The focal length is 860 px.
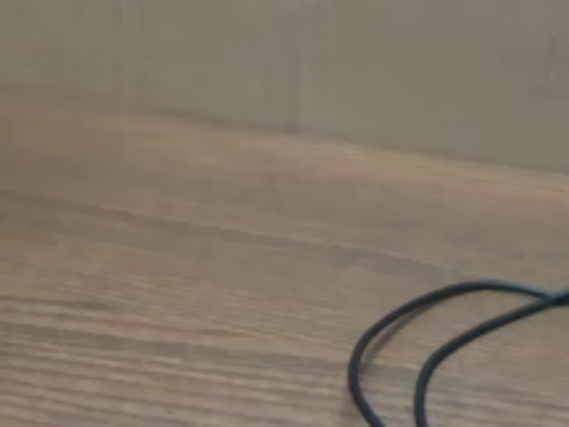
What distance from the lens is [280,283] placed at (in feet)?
1.54

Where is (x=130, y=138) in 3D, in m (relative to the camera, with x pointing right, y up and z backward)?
(-0.114, 0.056, -0.634)

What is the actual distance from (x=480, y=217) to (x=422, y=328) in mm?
134

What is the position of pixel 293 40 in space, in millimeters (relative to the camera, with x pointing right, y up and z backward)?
(7, 128, -625)

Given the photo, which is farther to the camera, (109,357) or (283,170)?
(283,170)

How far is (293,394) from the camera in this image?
391 mm

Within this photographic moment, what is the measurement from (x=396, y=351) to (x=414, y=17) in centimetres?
27.0

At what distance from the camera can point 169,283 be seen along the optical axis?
464 millimetres

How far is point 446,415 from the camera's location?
0.38 meters

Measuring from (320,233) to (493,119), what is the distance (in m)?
0.17

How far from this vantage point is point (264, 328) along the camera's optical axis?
0.43 meters

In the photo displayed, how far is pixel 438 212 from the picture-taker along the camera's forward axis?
55.3cm

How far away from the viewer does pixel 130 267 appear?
18.74 inches

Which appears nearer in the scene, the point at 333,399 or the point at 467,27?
the point at 333,399

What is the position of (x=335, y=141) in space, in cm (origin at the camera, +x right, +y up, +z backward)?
(3.9, 5.5, -64.7)

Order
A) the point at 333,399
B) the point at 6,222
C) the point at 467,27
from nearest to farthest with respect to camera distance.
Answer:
1. the point at 333,399
2. the point at 6,222
3. the point at 467,27

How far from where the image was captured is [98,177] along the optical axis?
574 mm

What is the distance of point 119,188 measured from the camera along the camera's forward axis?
559mm

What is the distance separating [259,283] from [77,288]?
9.6 cm

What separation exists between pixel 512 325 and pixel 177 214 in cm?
21.3

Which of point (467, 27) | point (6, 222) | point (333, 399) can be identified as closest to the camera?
point (333, 399)

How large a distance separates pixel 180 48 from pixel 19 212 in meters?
0.20
